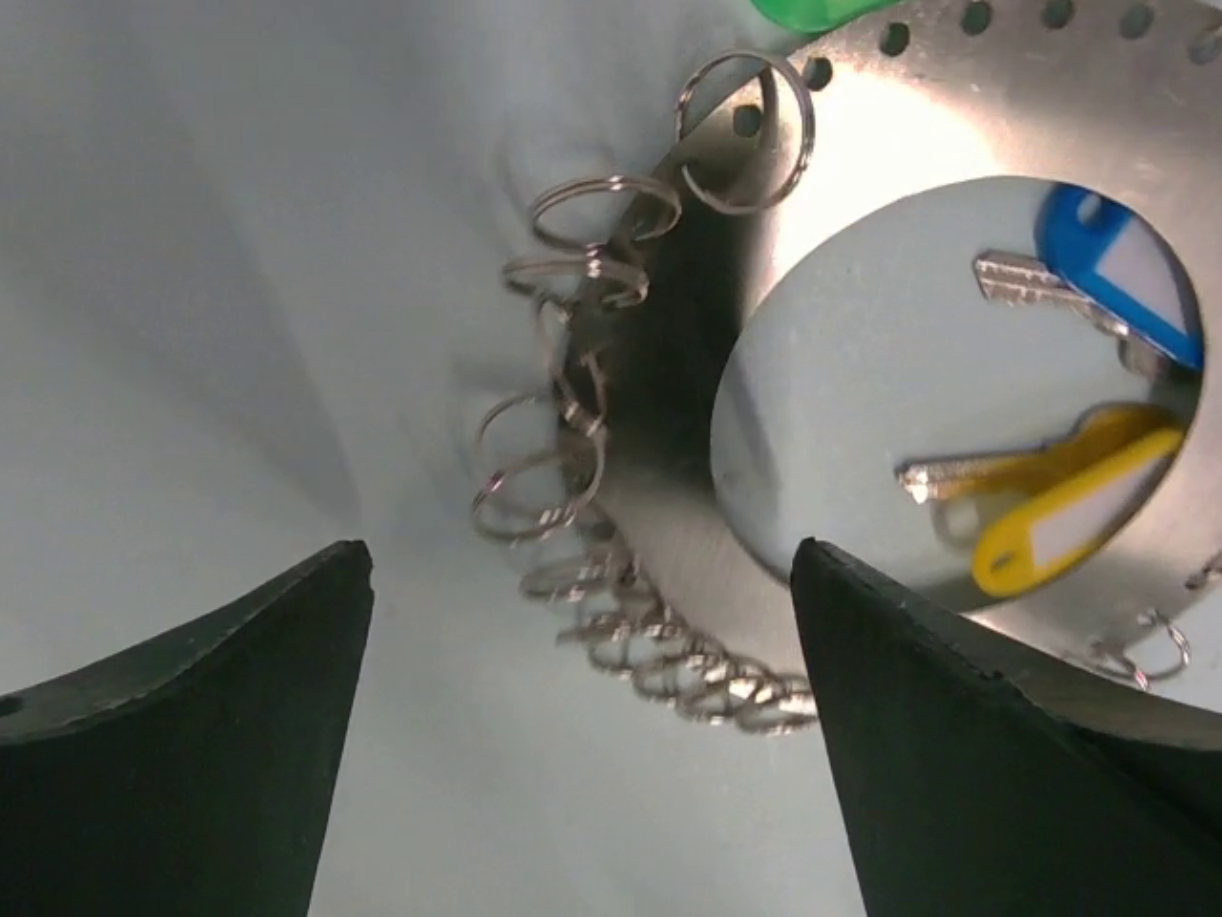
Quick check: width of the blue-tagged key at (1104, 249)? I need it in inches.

About 0.6 inches

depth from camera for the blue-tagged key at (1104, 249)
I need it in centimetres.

About 13.5 centimetres

